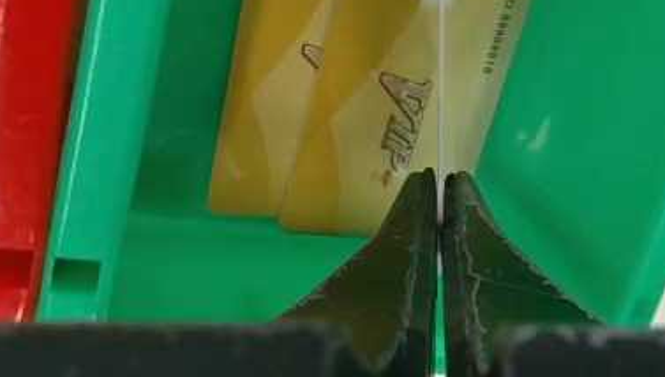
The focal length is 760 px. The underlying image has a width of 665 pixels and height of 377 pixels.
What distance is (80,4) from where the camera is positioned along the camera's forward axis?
112 millimetres

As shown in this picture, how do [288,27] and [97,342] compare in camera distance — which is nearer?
[97,342]

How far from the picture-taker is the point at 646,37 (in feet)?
0.521

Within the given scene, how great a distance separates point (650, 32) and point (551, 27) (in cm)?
3.7

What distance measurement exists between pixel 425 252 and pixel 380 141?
11.2 centimetres

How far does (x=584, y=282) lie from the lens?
0.571 feet

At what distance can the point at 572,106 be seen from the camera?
18.2 cm

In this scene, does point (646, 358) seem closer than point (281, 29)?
Yes

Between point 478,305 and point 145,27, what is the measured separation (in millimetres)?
65

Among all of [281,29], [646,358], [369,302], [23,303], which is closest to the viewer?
[646,358]

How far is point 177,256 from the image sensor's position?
0.666ft

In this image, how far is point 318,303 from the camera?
0.087 metres

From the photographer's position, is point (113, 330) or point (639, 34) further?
point (639, 34)

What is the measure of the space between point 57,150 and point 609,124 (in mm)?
116

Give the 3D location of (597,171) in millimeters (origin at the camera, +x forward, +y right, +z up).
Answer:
(172, 62, 4)

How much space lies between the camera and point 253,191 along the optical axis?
21.0 cm

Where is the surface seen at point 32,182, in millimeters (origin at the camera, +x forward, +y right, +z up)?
(121, -44, 1)

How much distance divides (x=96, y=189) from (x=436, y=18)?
108 mm

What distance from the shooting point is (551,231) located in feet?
0.612

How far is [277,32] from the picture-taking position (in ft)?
0.627

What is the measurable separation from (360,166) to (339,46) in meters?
0.035

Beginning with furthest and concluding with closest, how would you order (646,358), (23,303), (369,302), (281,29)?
(281,29)
(23,303)
(369,302)
(646,358)

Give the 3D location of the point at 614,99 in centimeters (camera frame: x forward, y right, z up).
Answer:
(16.8, 6.5, 2.0)
